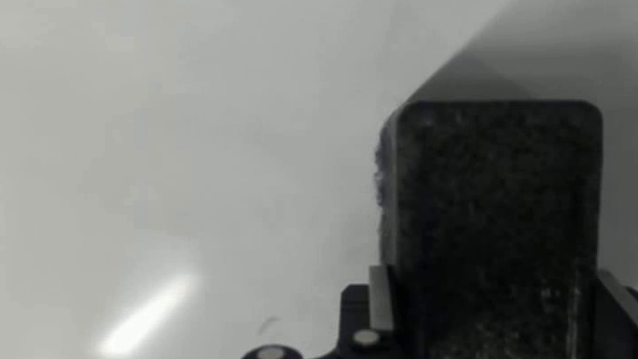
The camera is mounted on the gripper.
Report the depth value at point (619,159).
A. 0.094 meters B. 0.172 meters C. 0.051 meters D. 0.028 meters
B
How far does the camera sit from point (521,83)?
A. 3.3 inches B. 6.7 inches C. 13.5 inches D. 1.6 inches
B
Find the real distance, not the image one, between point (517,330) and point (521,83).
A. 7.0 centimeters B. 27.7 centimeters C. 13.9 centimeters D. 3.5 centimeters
A
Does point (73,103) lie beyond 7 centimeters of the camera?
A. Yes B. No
A
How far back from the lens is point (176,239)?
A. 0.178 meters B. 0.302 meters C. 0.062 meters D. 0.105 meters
A
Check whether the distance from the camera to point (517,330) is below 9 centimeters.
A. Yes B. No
B
